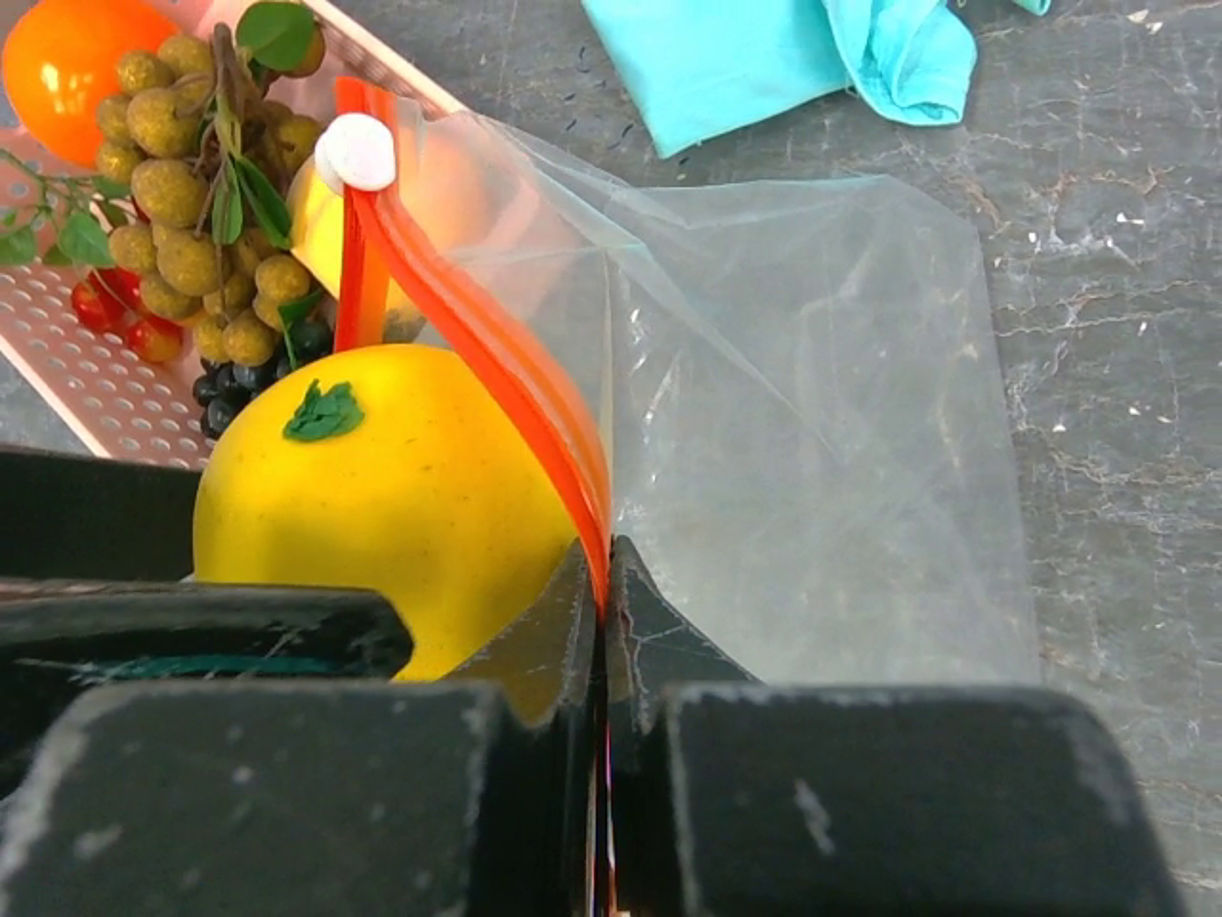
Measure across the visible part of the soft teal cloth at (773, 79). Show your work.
True size ≈ 13.6 cm
Edge pixels: (623, 79), (969, 79)
Size in pixels = 969 - 623 = 346 px
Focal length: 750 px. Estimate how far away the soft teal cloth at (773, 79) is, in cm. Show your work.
Distance from the camera = focal length · true size / size in pixels = 750 · 13.6 / 346 = 29.5 cm
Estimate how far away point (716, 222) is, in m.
0.33
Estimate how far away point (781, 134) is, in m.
0.32
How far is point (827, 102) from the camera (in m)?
0.32
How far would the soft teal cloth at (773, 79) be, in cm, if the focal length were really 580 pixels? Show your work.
Distance from the camera = focal length · true size / size in pixels = 580 · 13.6 / 346 = 22.8 cm
